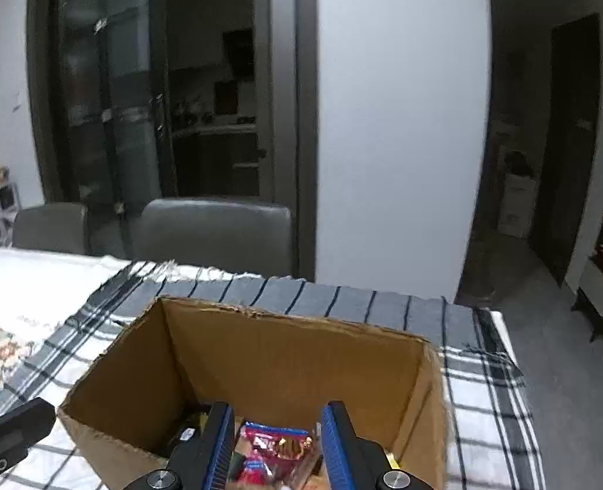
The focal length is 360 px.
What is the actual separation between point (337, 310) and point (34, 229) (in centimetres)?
87.8

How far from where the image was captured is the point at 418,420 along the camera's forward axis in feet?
0.78

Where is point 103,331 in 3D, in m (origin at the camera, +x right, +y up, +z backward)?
(-0.308, -0.124, -0.489)

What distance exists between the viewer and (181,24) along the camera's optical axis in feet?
10.37

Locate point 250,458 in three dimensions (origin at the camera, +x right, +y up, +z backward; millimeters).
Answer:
(-44, -191, -282)

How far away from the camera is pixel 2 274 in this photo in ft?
2.27

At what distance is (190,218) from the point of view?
0.73m

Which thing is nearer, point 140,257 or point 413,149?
point 140,257

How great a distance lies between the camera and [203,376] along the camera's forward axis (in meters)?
0.32

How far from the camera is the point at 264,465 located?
0.880 feet

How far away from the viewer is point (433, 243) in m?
1.33

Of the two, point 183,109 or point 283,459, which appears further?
point 183,109

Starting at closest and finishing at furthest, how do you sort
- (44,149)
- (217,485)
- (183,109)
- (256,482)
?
(217,485) < (256,482) < (44,149) < (183,109)

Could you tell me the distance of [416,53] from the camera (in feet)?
3.52

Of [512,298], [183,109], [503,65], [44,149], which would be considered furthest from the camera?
[183,109]

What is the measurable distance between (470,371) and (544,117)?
3265 mm

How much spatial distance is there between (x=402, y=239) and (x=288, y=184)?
52.0 cm

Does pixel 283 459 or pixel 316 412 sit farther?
pixel 316 412

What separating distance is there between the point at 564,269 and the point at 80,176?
10.658 ft

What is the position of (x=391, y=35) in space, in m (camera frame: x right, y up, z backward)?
(0.312, 0.739, -1.070)

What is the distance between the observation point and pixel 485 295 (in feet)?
5.36

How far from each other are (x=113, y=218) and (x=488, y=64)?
1.90 metres

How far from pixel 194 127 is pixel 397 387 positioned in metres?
3.58
